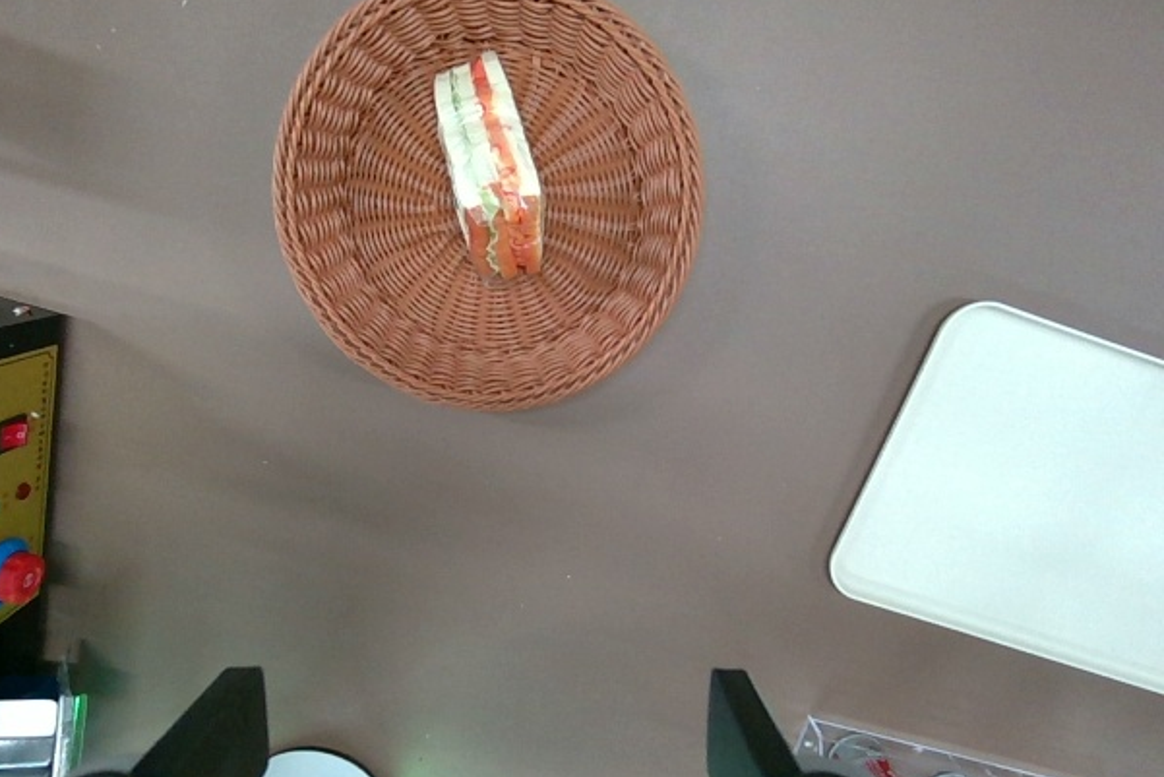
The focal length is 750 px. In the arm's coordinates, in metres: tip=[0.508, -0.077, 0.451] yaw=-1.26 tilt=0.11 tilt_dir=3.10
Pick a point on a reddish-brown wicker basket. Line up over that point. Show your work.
Reddish-brown wicker basket: at (353, 293)
Where the gripper would land: (550, 361)
Offset right in the picture ≈ -0.145 m
Offset up in the picture ≈ 0.052 m
Picture right, in the arm's axes = (cos(yaw), sin(yaw)) = (cos(-1.26), sin(-1.26)) = (0.306, -0.952)
Picture up, in the arm's axes = (-sin(yaw), cos(yaw)) = (0.952, 0.306)
Move = offset right × picture right + offset up × picture up = -0.145 × (0.306, -0.952) + 0.052 × (0.952, 0.306) = (0.005, 0.154) m
New position = tip + move = (0.508, -0.077) + (0.005, 0.154) = (0.513, 0.077) m
Distance to move = √(0.005² + 0.154²) = 0.154 m
Lined up to begin with (within 0.02 m)? 0.154 ≥ 0.02, so no
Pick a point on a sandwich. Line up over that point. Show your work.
Sandwich: at (490, 167)
Where the gripper would land: (550, 361)
Offset right in the picture ≈ -0.031 m
Offset up in the picture ≈ 0.132 m
Picture right, in the arm's axes = (cos(yaw), sin(yaw)) = (cos(-1.26), sin(-1.26)) = (0.306, -0.952)
Picture up, in the arm's axes = (-sin(yaw), cos(yaw)) = (0.952, 0.306)
Move = offset right × picture right + offset up × picture up = -0.031 × (0.306, -0.952) + 0.132 × (0.952, 0.306) = (0.116, 0.070) m
New position = tip + move = (0.508, -0.077) + (0.116, 0.070) = (0.624, -0.007) m
Distance to move = √(0.116² + 0.070²) = 0.135 m
Lined up to begin with (within 0.02 m)? 0.135 ≥ 0.02, so no
